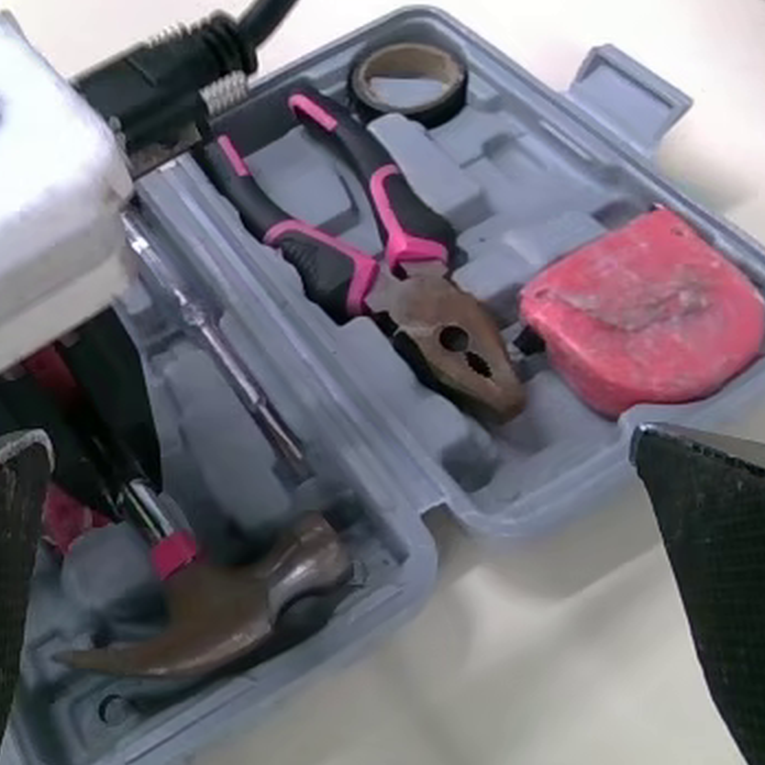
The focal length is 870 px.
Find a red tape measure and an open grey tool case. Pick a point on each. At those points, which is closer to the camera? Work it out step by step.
Red tape measure: at (640, 311), depth ≈ 23.5 cm
Open grey tool case: at (541, 190), depth ≈ 28.2 cm
Comparison: 23.5 < 28.2
Closer: red tape measure
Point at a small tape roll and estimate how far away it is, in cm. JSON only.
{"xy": [403, 75], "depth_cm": 32.7}
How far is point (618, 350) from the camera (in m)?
0.23
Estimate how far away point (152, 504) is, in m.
0.23
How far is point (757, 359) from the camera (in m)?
0.23
